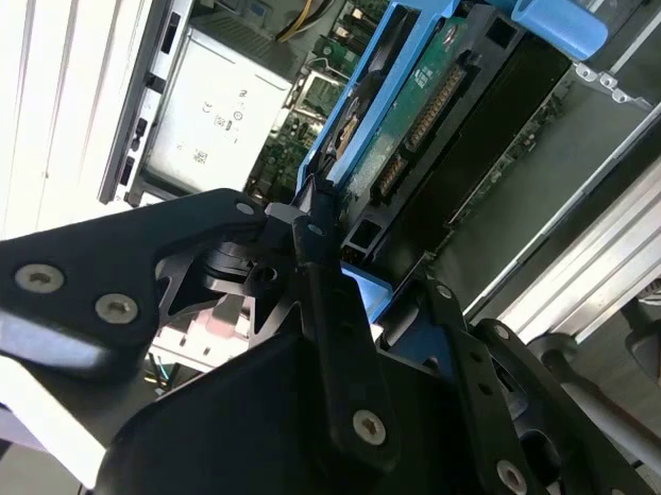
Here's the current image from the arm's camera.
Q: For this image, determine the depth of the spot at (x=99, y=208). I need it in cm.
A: around 54.4 centimeters
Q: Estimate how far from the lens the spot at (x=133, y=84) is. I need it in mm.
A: around 291 millimeters
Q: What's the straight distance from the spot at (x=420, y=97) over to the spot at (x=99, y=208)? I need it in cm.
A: around 53.8 centimeters
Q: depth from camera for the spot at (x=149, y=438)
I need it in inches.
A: around 2.2 inches
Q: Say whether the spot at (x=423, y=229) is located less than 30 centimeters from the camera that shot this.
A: yes
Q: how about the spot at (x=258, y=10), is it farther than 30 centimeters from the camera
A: yes
